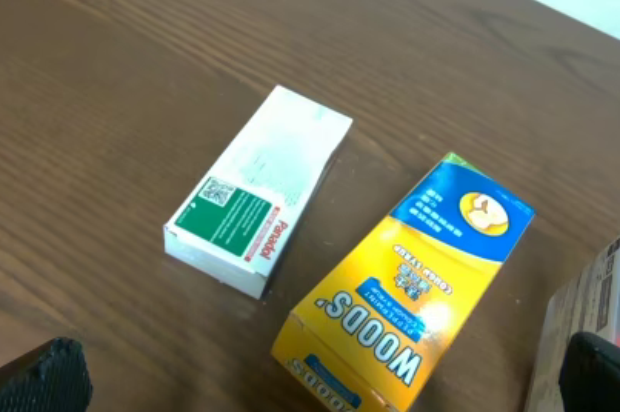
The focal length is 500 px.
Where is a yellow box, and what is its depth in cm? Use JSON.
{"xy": [373, 328], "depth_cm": 19.8}
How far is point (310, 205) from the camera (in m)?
0.279
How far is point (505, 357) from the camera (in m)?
0.253
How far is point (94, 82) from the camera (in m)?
0.299
